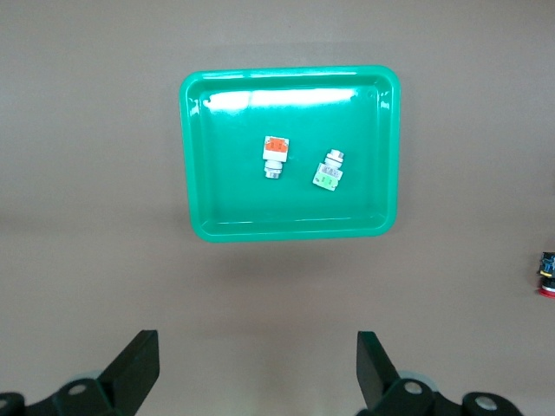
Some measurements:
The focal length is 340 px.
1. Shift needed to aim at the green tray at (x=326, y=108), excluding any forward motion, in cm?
8.3 cm right, 19.3 cm up
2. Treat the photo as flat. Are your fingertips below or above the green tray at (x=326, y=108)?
below
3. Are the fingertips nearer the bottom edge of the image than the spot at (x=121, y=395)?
no
